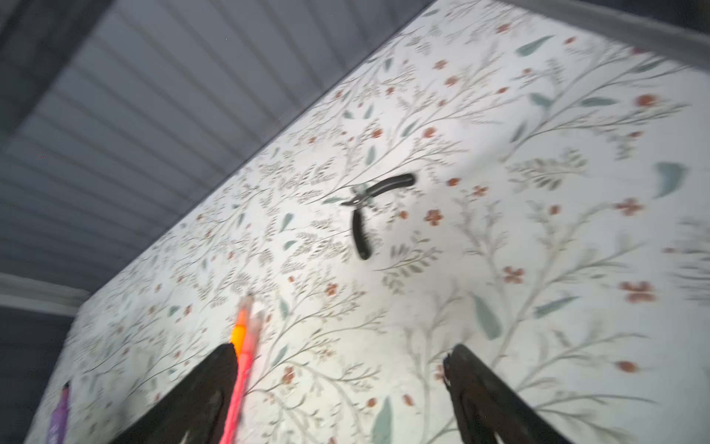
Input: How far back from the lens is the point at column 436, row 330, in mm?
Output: 199 mm
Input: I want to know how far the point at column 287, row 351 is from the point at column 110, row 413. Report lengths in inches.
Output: 14.6 in
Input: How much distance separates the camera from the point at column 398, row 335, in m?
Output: 0.213 m
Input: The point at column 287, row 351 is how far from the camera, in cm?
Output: 26.7 cm
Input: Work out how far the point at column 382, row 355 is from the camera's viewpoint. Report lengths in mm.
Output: 213 mm
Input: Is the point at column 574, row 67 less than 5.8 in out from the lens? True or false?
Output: false
